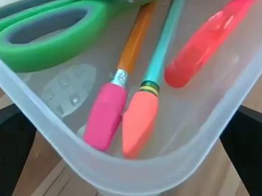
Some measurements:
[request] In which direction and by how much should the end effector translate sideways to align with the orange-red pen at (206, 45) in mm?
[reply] right 39 millimeters
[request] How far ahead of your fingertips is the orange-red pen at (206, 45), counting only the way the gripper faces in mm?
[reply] roughly 19 millimeters
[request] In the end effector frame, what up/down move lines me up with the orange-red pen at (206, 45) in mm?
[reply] up 26 millimeters
